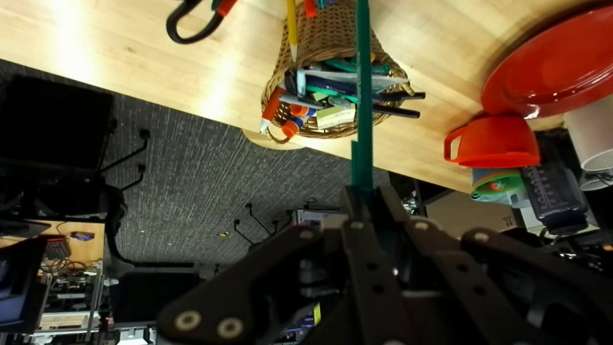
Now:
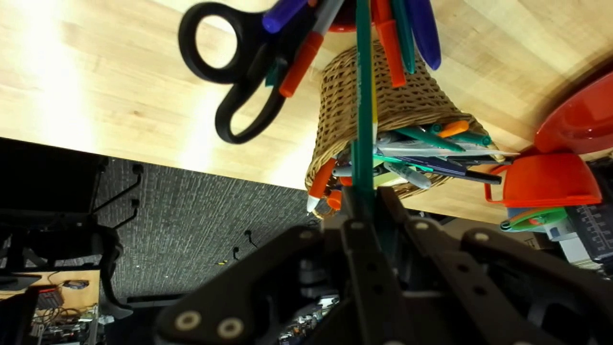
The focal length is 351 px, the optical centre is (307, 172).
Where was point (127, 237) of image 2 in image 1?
[133, 202]
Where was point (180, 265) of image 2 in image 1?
[183, 233]
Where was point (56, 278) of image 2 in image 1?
[64, 228]
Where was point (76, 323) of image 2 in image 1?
[82, 276]
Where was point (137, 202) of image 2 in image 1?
[143, 168]
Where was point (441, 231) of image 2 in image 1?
on the gripper
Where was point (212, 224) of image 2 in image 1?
[214, 195]
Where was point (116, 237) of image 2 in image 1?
[121, 197]
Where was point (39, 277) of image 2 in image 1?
[48, 225]
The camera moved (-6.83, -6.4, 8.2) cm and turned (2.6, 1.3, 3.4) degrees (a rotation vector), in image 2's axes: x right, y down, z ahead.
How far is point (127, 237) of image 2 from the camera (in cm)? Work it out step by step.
Same point in image 1: (133, 202)
Lens distortion: small
Corrected for the turn = (133, 202) rotated by (-2.6, -1.3, -3.4) degrees = (125, 229)
Disparity in y = 229 - 237 = -8 px, too small to triangulate
Depth by eye ≈ 326.9 cm
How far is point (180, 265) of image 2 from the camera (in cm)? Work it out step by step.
Same point in image 1: (183, 233)
Lens distortion: small
Corrected for the turn = (183, 233) rotated by (-2.6, -1.3, -3.4) degrees = (177, 258)
Disparity in y = 258 - 265 = -7 px, too small to triangulate
Depth by eye ≈ 430.1 cm
